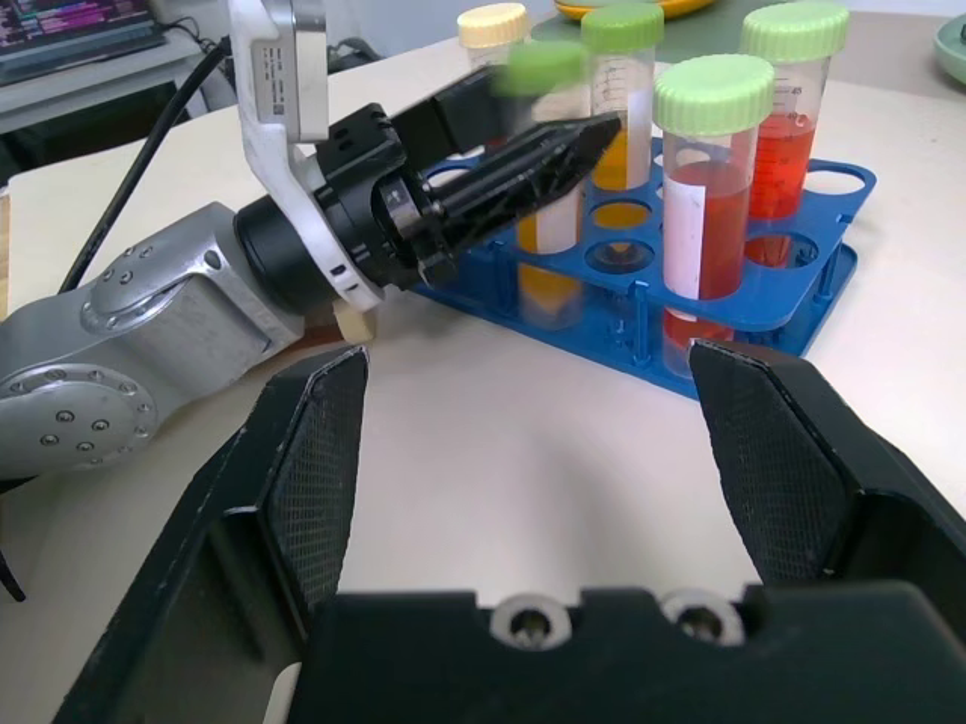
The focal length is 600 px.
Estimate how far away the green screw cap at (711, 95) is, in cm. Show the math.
True size ≈ 3.1 cm
Edge pixels: (655, 95), (772, 95)
Size in the image = 772 - 655 = 117 px
Distance = focal length * true size / size in the image = 600 * 3.1 / 117 = 15.9 cm
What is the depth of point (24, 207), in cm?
50.6
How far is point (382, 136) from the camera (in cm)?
20.9
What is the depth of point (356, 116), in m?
0.22
